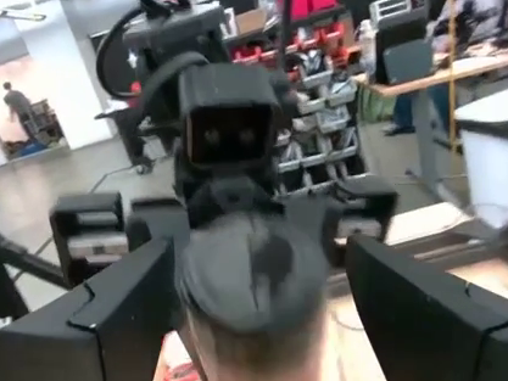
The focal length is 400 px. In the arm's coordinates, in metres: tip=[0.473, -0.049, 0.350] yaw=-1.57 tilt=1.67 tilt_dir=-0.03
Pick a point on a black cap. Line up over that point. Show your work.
Black cap: at (249, 270)
Where the gripper would land: (268, 283)
Gap right in the image ~ -0.005 m
Gap up in the image ~ 0.004 m
Image right, in the arm's axes = (cos(yaw), sin(yaw)) = (cos(-1.57), sin(-1.57)) = (0.001, -1.000)
Image up, in the arm's axes = (-sin(yaw), cos(yaw)) = (1.000, 0.001)
Move = gap right * image right + gap up * image up = -0.005 * (0.001, -1.000) + 0.004 * (1.000, 0.001) = (0.004, 0.005) m
New position = tip + move = (0.473, -0.049) + (0.004, 0.005) = (0.477, -0.044) m
Distance to move = sqrt(0.004**2 + 0.005**2) = 0.006 m
Lined up before the move (within 0.02 m)? 0.006 < 0.02, so yes
